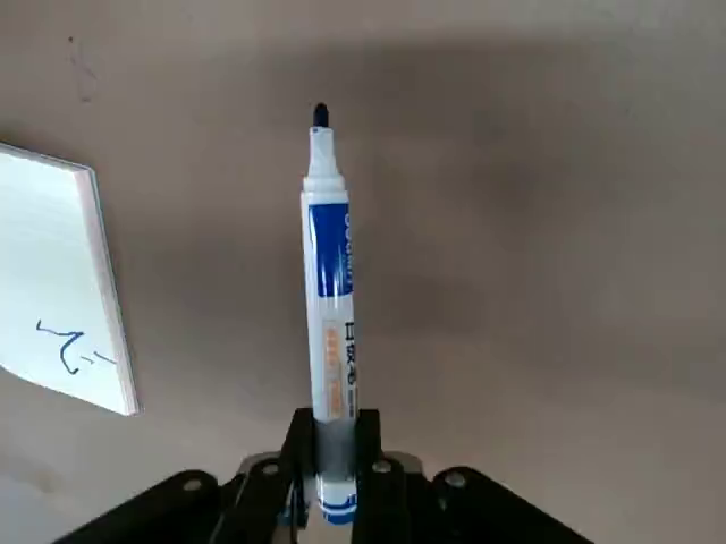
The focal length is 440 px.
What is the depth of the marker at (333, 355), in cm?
13.3
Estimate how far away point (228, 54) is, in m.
0.196
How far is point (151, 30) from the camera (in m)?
0.203
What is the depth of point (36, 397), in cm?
42.1
